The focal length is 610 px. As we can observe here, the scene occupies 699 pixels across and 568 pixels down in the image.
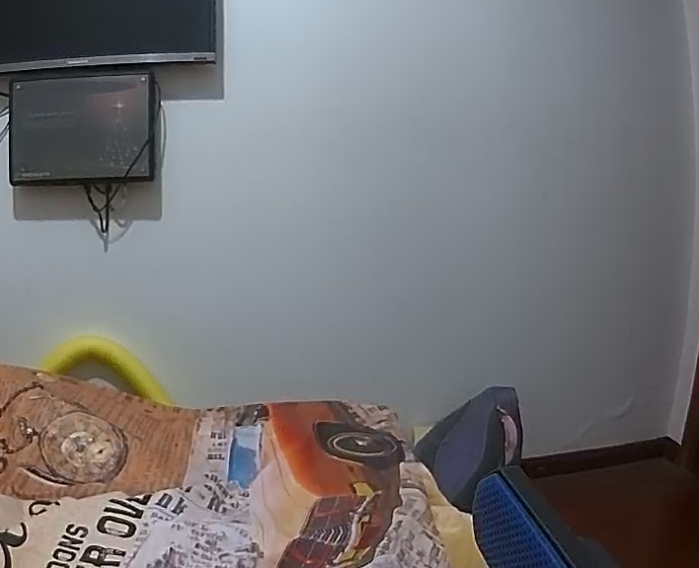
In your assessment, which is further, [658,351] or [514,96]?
[658,351]

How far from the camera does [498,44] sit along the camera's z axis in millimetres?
1746

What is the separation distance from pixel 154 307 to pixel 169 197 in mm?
307

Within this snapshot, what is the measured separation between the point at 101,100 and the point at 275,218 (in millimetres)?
567

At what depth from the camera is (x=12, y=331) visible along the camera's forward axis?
59.94 inches

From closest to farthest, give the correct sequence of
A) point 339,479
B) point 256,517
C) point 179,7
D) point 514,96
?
1. point 256,517
2. point 339,479
3. point 179,7
4. point 514,96

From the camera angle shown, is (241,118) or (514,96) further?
(514,96)

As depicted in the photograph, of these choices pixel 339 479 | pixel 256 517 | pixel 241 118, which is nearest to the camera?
pixel 256 517

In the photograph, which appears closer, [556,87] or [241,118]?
[241,118]

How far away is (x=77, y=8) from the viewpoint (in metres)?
1.380

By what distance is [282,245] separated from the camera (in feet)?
5.482

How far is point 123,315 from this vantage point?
159.4 centimetres

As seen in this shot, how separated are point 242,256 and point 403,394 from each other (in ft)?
2.092

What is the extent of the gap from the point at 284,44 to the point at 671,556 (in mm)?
1856

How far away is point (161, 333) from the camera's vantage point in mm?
1626

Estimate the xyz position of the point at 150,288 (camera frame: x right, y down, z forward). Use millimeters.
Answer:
(-540, 12, 1602)

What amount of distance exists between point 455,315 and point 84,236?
1098 millimetres

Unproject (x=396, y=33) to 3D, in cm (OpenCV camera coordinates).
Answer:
(16.1, -71.7, 166.5)

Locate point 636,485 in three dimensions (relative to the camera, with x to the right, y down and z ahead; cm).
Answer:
(107.8, 69.7, 196.6)

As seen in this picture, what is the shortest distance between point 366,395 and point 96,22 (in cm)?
129.9

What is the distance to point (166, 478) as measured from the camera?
0.776 m

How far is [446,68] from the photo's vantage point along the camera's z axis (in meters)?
1.715

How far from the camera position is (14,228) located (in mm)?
1487
